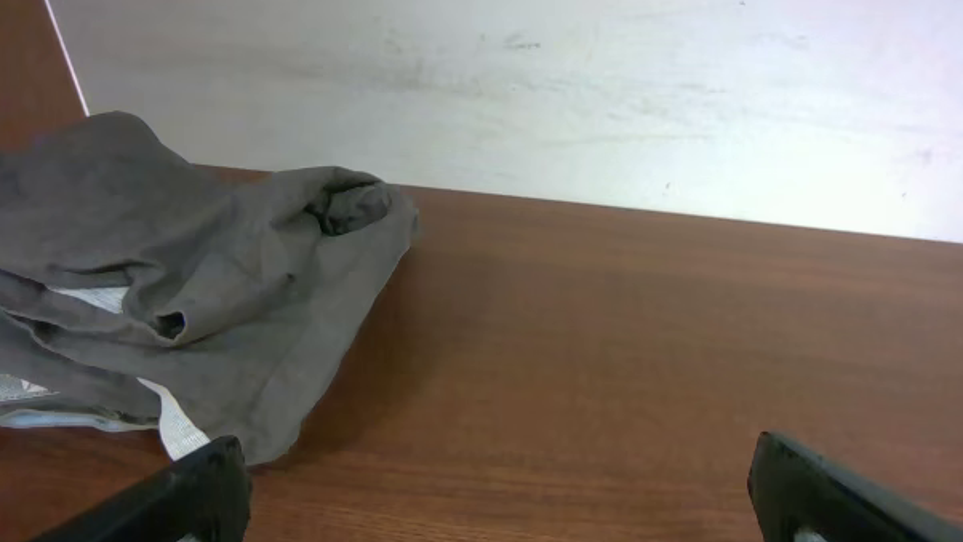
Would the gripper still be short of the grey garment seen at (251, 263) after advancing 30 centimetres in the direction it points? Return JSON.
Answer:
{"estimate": false}
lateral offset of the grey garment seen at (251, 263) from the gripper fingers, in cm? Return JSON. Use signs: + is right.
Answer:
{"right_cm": -14.4}
